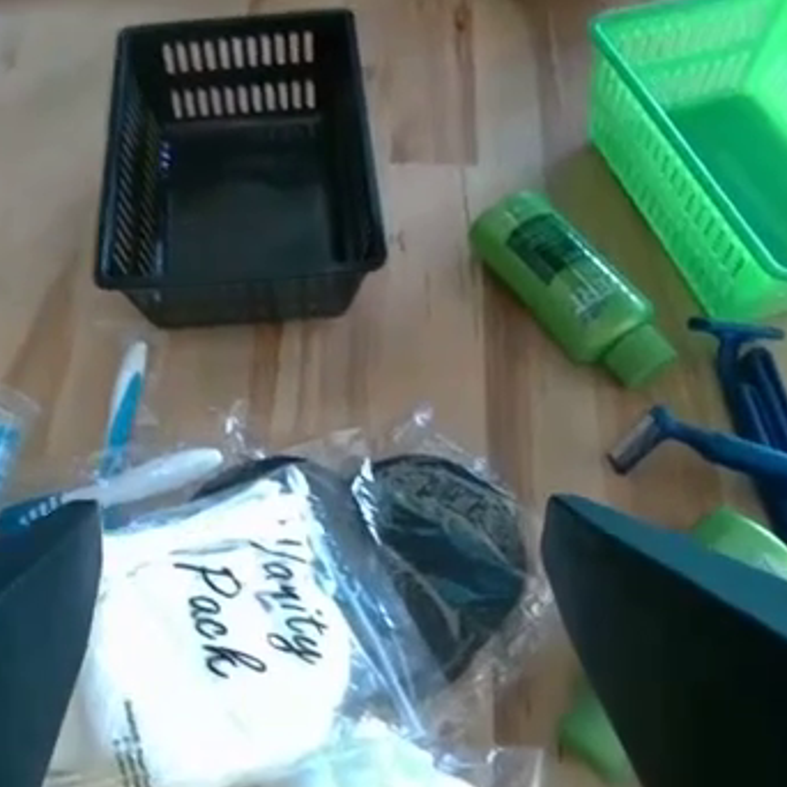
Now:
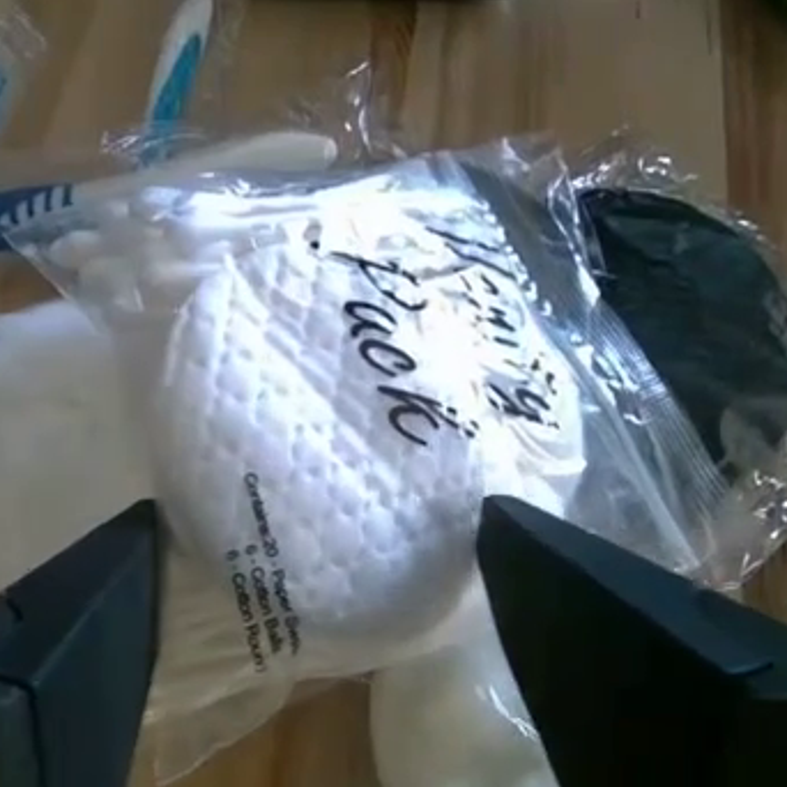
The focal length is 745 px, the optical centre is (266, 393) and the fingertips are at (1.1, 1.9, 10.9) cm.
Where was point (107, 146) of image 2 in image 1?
[80, 466]
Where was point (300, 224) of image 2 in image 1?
[169, 550]
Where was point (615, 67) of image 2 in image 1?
[413, 358]
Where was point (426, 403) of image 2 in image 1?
[232, 653]
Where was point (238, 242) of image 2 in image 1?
[129, 567]
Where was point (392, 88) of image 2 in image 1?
[268, 391]
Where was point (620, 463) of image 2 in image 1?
[375, 668]
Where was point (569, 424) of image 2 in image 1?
[332, 653]
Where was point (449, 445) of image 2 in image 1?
[244, 677]
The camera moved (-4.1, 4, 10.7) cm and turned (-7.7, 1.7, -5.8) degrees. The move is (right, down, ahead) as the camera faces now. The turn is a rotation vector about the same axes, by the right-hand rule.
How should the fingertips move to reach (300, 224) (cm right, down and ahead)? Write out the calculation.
In image 1: (169, 550)
Lens distortion: small
Corrected for the turn = (169, 550) rotated by (7.7, -1.7, 5.8) degrees = (138, 437)
Parallax in y = 437 - 224 = 213 px
Pixels from centre = 437 - 393 = 44 px
Depth = (focal length * move down - pixels from centre * move ahead) / parallax = (745 * 4 - 44 * 10.7) / 213 = (2980 - 470.8) / 213 = 2509.2 / 213 = 11.8 cm
Right of the camera = (x - centre x) * depth / focal length = (300 - 266) * 11.8 / 745 = 0.5 cm
Down from the camera = (y - centre y) * depth / focal length = (224 - 393) * 11.8 / 745 = -2.7 cm
Offset = (right, down, depth) - fingertips = (0.5, -2.7, 11.8) - (1.1, 1.9, 10.9) = (-0.6, -4.6, 0.9) cm
If I closed now, would that point be between the fingertips? no
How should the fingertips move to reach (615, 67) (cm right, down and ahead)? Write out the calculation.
In image 1: (413, 358)
Lens distortion: small
Corrected for the turn = (413, 358) rotated by (7.7, -1.7, 5.8) degrees = (400, 271)
Parallax in x = 400 - 615 = -215 px
Pixels from centre = 400 - 266 = 134 px
Depth = (focal length * move right - pixels from centre * move ahead) / parallax = (745 * (-4.1) - 134 * 10.7) / (-215) = (-3054.5 - 1433.8) / (-215) = -4488.3 / (-215) = 20.9 cm
Right of the camera = (x - centre x) * depth / focal length = (615 - 266) * 20.9 / 745 = 9.8 cm
Down from the camera = (y - centre y) * depth / focal length = (67 - 393) * 20.9 / 745 = -9.1 cm
Offset = (right, down, depth) - fingertips = (9.8, -9.1, 20.9) - (1.1, 1.9, 10.9) = (8.7, -11.0, 10.0) cm
If I closed now, would that point be between the fingertips? no
